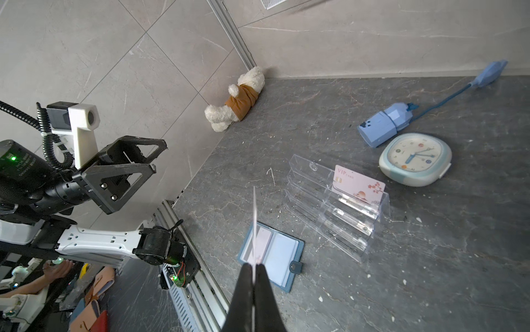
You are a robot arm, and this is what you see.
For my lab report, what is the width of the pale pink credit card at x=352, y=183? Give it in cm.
4.3
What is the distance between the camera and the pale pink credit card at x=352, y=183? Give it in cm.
33.8
